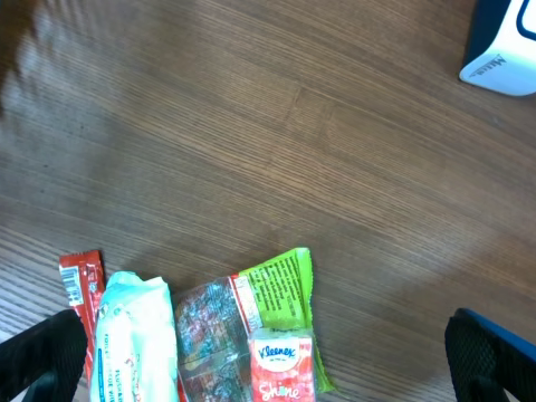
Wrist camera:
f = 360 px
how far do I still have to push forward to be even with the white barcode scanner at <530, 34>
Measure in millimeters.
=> roughly 284mm
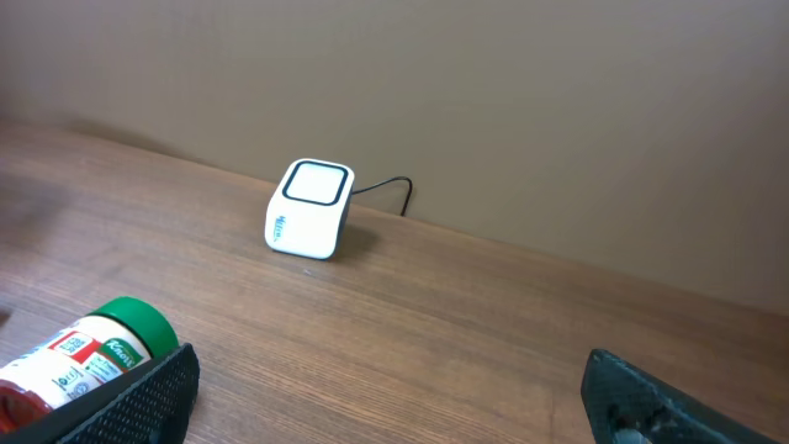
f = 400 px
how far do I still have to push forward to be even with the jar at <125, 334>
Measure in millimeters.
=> roughly 131mm
